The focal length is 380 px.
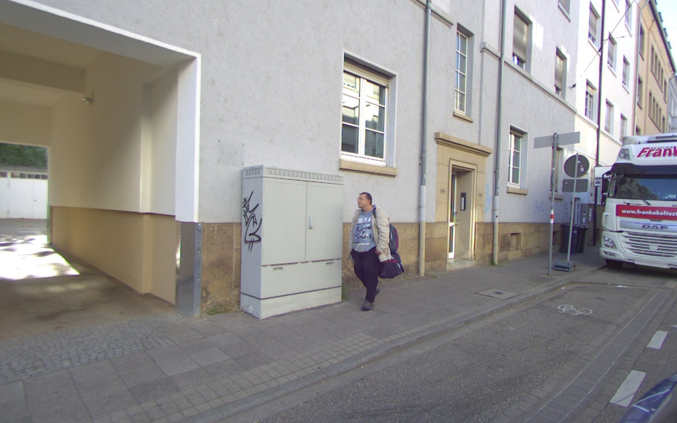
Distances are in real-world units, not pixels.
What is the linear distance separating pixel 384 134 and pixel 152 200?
13.9 ft

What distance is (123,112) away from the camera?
6.39m

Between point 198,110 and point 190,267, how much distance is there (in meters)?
1.85

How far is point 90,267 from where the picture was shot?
25.3 ft

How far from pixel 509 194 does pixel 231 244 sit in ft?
29.2

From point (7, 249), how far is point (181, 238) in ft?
30.1

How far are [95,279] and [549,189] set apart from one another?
13.6 m

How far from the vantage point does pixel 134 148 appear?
597 centimetres

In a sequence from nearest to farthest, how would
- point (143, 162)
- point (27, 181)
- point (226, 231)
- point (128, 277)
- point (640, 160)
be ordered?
1. point (226, 231)
2. point (143, 162)
3. point (128, 277)
4. point (640, 160)
5. point (27, 181)

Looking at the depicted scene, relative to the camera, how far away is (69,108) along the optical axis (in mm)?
9745

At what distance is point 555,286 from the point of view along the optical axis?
762 cm

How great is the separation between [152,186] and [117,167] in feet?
4.80

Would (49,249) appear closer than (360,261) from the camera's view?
No

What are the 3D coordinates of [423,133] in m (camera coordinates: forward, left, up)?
(7.99, -1.76, 1.55)

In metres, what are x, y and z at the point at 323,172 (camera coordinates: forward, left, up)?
(5.37, 0.21, 0.52)

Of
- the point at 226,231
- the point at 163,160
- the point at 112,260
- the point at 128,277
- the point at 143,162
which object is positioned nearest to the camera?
the point at 226,231

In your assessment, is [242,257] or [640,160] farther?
[640,160]

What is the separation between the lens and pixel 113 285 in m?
6.24

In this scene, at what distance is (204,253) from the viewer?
474 centimetres

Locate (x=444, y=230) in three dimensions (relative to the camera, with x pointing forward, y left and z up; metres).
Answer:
(8.62, -2.39, -0.42)

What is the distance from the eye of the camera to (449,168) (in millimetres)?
8726

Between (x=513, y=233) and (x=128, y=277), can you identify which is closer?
(x=128, y=277)

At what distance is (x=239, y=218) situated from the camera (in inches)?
201
